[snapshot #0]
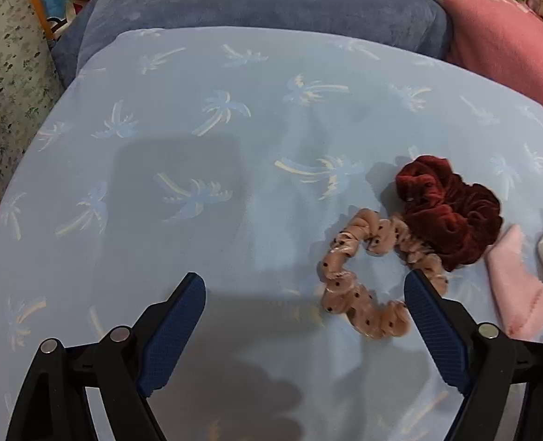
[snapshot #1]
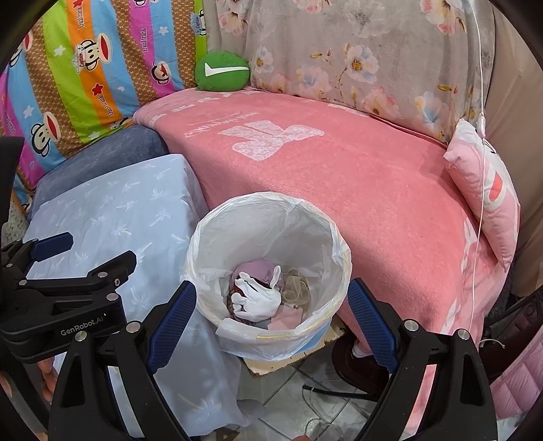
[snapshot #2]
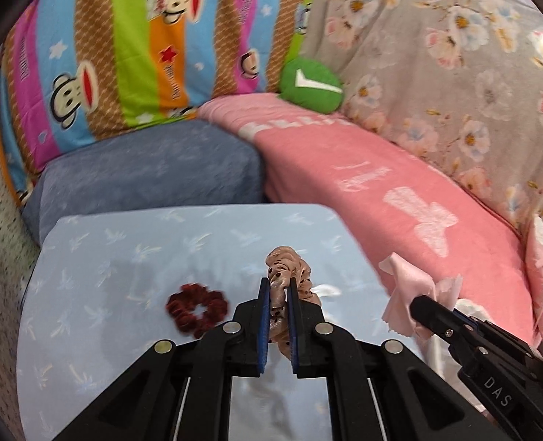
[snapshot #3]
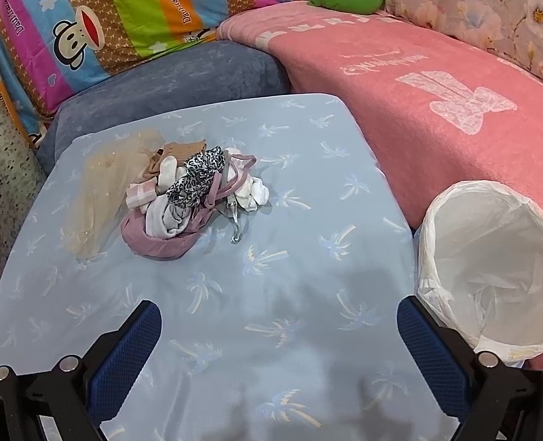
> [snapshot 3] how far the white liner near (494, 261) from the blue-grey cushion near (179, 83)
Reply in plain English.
Close to 34.1 inches.
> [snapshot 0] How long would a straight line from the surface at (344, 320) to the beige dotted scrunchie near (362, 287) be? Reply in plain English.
Around 0.9 inches.
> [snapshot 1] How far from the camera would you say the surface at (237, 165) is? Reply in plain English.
I'd say 17.6 inches.
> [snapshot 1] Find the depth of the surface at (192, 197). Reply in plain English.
The camera is 18.6 inches from the surface at (192, 197).
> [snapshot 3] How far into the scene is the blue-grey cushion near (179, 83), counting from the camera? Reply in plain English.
That's 28.6 inches.
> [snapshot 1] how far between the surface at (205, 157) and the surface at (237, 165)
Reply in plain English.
Around 5.1 inches.
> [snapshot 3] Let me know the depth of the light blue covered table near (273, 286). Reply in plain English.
Maybe 12.2 inches.
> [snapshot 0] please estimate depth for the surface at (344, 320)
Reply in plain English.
Somewhere near 5.6 inches.
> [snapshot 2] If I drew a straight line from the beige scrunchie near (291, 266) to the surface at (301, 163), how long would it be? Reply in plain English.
Somewhere around 19.0 inches.
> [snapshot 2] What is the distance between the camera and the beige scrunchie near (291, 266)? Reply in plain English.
5.9 inches from the camera.
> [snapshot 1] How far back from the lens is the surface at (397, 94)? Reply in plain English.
23.6 inches or so.
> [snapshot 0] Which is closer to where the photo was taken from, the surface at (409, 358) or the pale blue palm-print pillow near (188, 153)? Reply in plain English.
The surface at (409, 358).
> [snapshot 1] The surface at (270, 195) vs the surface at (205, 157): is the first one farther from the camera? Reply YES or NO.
NO
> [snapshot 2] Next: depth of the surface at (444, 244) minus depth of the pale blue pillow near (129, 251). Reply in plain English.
Approximately 3.9 inches.
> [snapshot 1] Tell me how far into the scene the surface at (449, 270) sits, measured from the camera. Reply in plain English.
Approximately 10.1 inches.
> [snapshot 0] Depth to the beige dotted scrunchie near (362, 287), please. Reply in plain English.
Close to 5.4 inches.
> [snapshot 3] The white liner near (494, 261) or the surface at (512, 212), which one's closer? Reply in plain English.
The surface at (512, 212) is closer.
